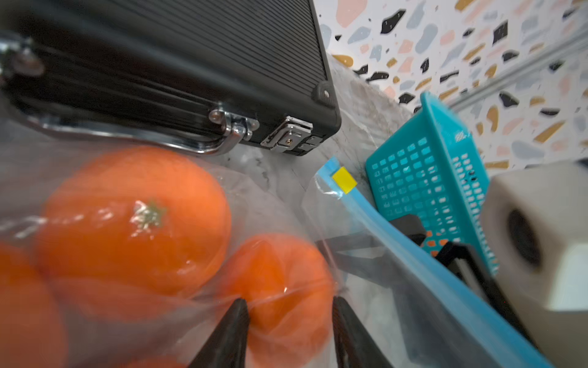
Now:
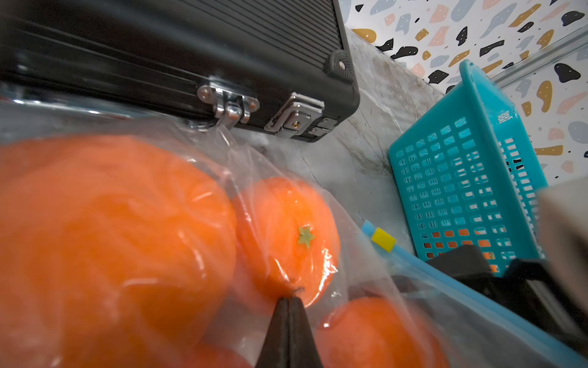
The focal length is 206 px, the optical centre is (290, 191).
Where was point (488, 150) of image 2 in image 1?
[443, 165]
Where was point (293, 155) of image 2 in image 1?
[284, 166]
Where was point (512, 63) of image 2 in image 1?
[466, 90]
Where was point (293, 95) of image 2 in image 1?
[288, 118]
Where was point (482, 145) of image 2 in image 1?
[439, 161]
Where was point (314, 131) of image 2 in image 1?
[302, 147]
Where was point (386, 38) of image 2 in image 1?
[362, 64]
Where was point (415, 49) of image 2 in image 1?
[386, 74]
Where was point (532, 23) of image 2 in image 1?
[479, 58]
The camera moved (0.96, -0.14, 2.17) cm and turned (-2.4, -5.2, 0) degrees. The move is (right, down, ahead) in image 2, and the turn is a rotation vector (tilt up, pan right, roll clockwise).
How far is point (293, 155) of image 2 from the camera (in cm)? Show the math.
In image 1: (284, 166)
Lens distortion: small
With the camera's turn undone = (284, 166) rotated by (2.4, 5.2, 0) degrees = (303, 157)
Disparity in x = 303 - 293 = 10 px
Pixels from centre = 303 - 290 = 13 px
Depth = (focal length × move right - pixels from centre × move ahead) / disparity = (206 × 0.96 - 13 × 2.17) / 10 = (197.76 - 28.21) / 10 = 169.55 / 10 = 17.0 cm
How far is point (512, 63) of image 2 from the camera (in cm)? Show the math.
In image 1: (466, 90)
Lens distortion: small, but non-square pixels can throw off triangulation
Estimated depth ≈ 49.0 cm
